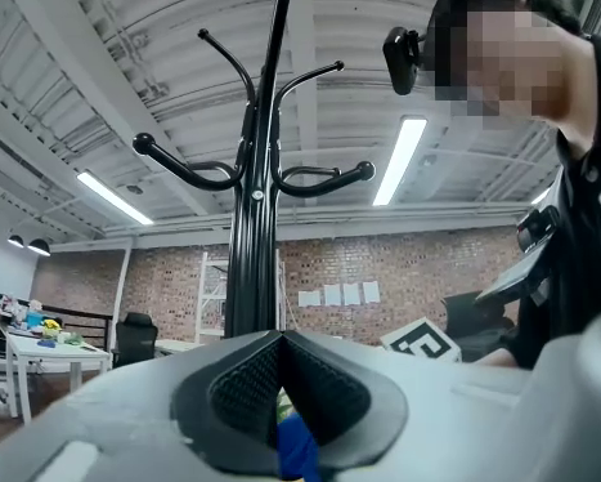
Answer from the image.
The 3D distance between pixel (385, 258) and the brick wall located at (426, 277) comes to 0.70 m.
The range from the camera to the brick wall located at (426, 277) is 2.67 m.
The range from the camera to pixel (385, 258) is 2.81 m.
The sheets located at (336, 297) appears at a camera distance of 2.66 m.
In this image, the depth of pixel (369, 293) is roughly 2.66 m.
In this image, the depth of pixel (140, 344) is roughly 1.67 m.
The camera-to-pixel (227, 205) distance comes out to 3.06 m.
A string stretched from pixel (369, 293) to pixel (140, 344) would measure 3.00 m.
